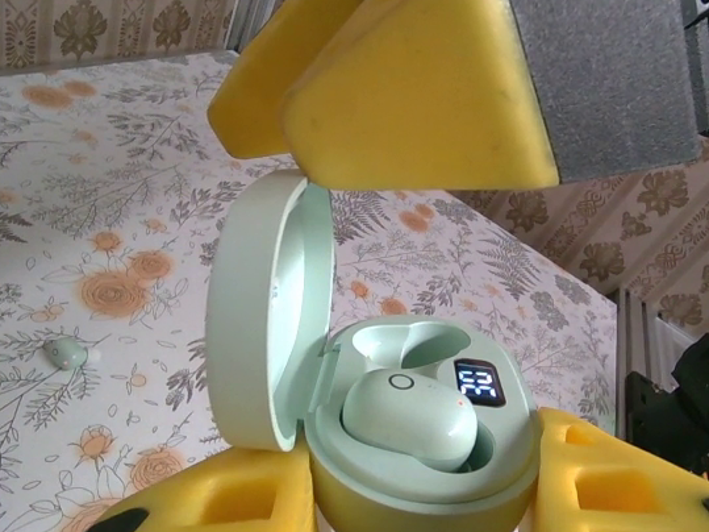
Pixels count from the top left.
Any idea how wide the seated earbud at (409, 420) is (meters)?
approximately 0.012 m
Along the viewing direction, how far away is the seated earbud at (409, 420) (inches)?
approximately 2.9 in
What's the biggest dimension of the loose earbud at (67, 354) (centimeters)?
approximately 2.7 cm
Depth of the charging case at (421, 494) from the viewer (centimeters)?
approximately 6.8 cm
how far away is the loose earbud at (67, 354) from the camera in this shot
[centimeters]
approximately 31.2 cm
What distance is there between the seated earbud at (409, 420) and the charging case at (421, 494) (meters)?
approximately 0.010 m
